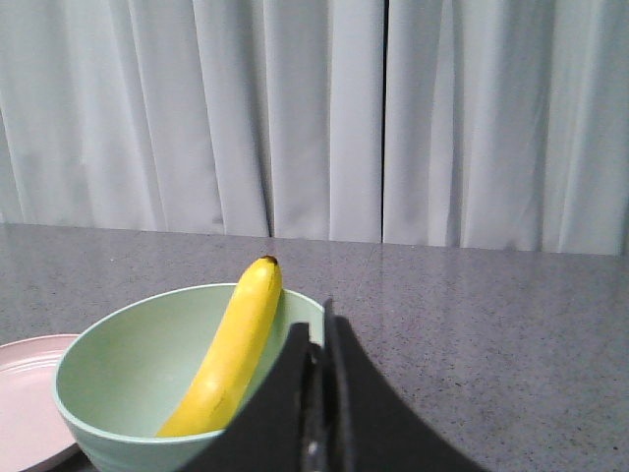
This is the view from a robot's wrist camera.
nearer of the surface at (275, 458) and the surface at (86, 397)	surface at (275, 458)
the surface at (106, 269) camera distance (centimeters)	74.2
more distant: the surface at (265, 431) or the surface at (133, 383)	surface at (133, 383)
